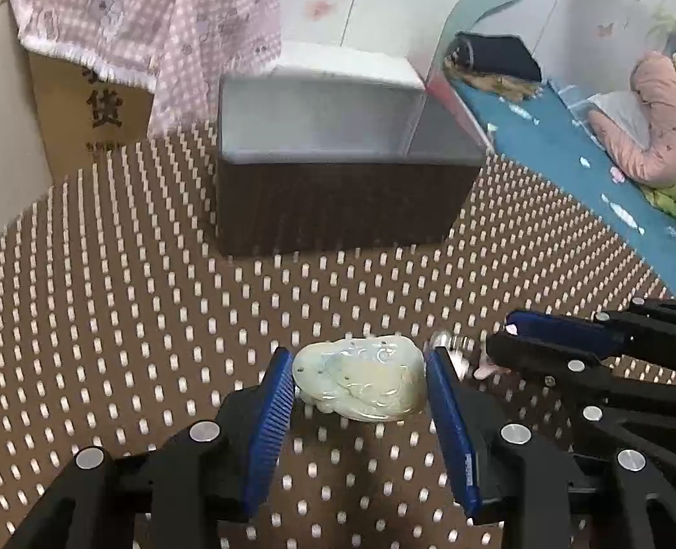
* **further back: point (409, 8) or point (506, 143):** Point (409, 8)
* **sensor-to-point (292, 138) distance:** 26.9 centimeters
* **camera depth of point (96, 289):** 18.8 centimeters
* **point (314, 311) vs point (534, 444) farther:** Point (314, 311)
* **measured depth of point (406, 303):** 22.2 centimeters
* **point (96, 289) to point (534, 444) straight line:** 20.9 centimeters
